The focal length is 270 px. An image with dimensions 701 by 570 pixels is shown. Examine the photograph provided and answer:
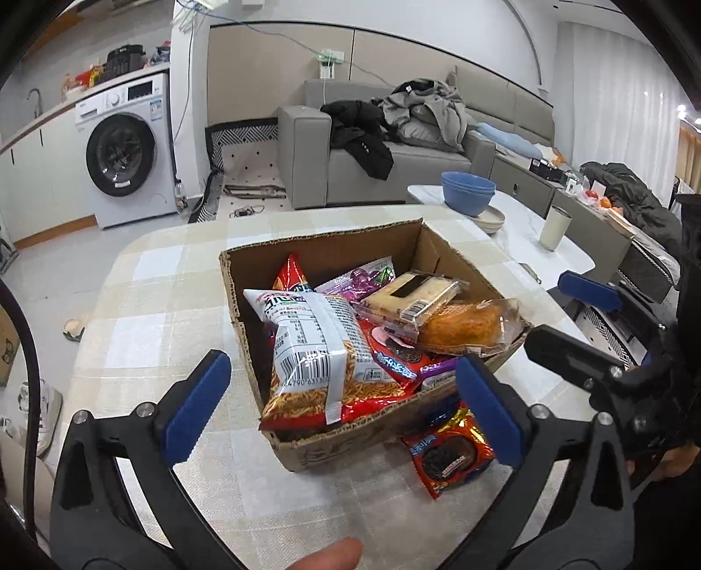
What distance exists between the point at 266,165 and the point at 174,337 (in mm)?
2301

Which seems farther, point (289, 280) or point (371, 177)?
point (371, 177)

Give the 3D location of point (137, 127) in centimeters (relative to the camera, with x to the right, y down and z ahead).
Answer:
(-135.8, -99.0, 115.9)

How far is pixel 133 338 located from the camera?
0.28 metres

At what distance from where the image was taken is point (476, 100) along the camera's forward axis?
7.316ft

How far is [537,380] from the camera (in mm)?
279

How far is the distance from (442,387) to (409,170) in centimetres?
169.8

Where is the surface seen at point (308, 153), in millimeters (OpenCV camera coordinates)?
(-179, -628, 1243)

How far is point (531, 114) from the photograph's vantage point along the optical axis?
2.43m

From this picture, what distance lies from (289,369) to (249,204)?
1.72m

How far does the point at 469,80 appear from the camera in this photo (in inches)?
81.39

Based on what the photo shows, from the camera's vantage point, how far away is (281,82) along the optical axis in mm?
1864

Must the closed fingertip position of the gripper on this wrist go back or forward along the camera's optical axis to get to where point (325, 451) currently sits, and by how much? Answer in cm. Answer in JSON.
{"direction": "forward", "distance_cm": 3.0}

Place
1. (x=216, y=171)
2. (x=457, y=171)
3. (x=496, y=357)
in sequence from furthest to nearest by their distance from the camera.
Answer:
(x=216, y=171)
(x=457, y=171)
(x=496, y=357)

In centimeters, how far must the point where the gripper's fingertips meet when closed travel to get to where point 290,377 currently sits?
3.4

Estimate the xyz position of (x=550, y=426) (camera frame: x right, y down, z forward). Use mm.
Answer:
(72, 52, 61)

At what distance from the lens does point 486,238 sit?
0.58 m

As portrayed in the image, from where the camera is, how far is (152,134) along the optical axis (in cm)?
123.8

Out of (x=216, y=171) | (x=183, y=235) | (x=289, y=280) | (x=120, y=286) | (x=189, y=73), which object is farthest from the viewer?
(x=216, y=171)

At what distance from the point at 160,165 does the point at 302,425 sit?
78.98 inches

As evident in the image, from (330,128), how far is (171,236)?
1.01 metres

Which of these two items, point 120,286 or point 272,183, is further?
point 272,183

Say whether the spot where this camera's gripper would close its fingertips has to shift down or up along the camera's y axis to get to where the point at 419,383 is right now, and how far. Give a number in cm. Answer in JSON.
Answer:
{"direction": "down", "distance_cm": 5.1}

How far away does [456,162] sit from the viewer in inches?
69.28

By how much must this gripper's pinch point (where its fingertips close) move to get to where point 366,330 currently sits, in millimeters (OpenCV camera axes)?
(21, 13, 111)

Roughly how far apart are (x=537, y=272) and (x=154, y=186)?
2233 millimetres
